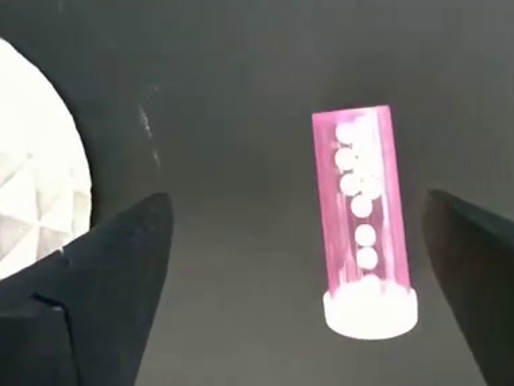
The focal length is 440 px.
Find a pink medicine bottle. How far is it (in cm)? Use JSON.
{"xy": [367, 217], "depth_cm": 9.8}
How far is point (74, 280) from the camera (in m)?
0.064
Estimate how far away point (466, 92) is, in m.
0.108
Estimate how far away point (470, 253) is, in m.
0.087
